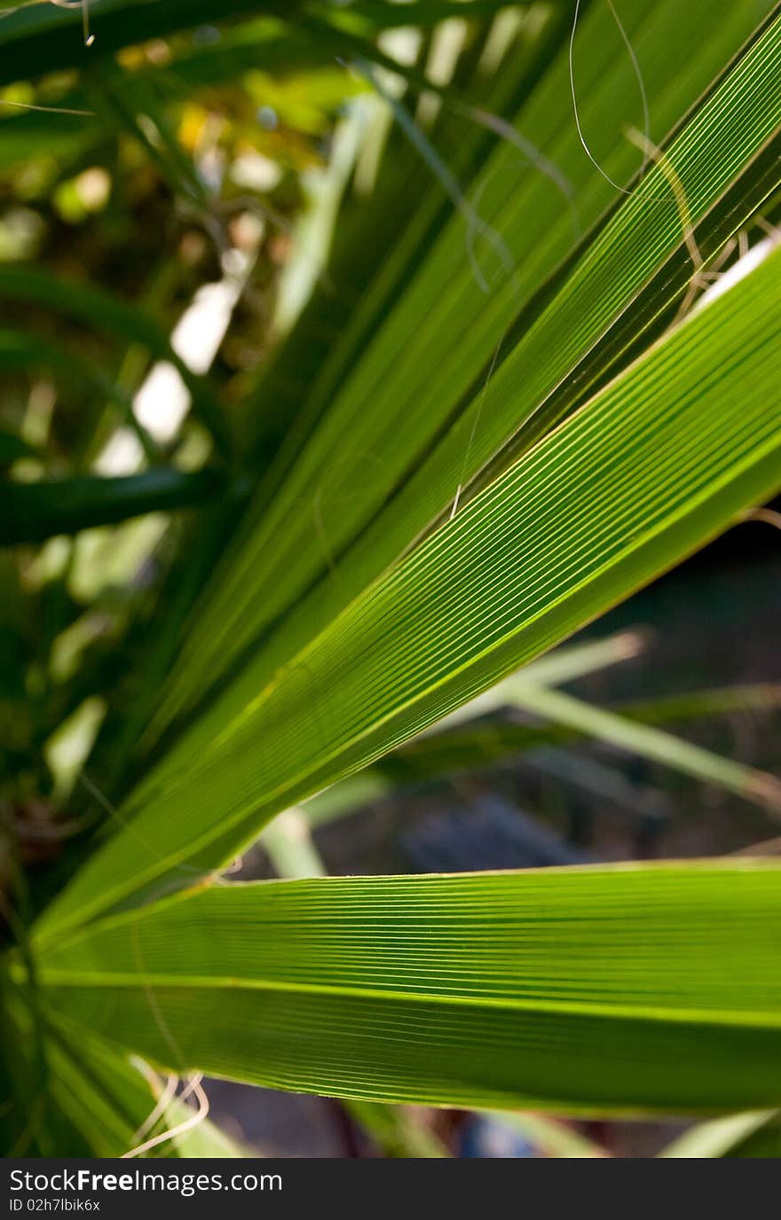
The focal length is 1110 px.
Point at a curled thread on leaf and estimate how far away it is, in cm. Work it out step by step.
Pixel: (162, 1108)
Opposite edges: (130, 1159), (201, 1075)
Apparent span = √((201 - 130)² + (1159 - 1075)²) = 110 px
Actual span ≈ 2.2 cm
Distance = focal length × actual span / apparent span = 1110 × 2.2 / 110 = 22.2 cm
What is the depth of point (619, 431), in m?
0.149
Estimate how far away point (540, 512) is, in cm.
15.6
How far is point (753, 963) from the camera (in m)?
0.143
